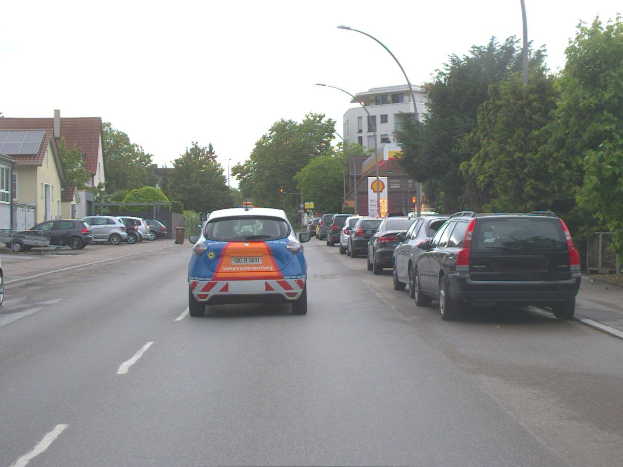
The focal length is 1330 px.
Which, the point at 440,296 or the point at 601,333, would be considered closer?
the point at 601,333

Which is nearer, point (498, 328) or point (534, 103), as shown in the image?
point (498, 328)

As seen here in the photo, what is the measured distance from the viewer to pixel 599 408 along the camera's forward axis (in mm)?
10080

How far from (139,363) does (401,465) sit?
222 inches

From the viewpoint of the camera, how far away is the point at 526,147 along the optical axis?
3207cm

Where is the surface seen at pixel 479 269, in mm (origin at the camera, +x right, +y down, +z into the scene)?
(2191, 462, 17472)

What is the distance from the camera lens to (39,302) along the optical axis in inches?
907

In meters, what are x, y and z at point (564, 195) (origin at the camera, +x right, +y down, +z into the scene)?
(6.03, -0.91, 31.90)

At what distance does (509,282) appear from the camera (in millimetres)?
17360

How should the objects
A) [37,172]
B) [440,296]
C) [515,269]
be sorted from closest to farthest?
[515,269], [440,296], [37,172]

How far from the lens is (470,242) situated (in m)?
17.4

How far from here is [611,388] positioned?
11194 mm

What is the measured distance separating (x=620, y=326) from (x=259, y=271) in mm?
4895

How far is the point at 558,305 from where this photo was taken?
1835cm

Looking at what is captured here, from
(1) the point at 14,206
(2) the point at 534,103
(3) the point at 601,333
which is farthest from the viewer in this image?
(1) the point at 14,206

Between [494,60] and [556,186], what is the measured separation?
15553 mm

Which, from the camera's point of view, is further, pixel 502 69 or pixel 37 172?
pixel 37 172

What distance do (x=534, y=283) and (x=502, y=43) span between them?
31459 millimetres

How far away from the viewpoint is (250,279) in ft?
59.9

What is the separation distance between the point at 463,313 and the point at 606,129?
6380 millimetres

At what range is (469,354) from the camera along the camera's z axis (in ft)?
45.5

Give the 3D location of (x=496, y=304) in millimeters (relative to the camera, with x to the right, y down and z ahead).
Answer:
(2468, 944, 17842)

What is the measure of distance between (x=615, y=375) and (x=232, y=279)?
7224 mm
